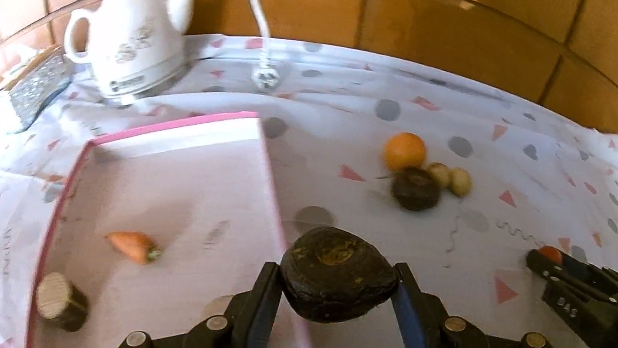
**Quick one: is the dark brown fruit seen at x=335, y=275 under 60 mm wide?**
Yes.

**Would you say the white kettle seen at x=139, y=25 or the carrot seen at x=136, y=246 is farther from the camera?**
The white kettle is the farther one.

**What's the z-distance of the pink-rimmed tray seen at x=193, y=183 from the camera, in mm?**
Depth: 213 mm.

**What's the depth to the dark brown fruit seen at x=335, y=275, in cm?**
10.1 cm or so.

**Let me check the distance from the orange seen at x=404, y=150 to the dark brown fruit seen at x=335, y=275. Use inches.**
Best guess: 6.7 in.

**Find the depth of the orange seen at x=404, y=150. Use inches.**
Roughly 9.6 in.

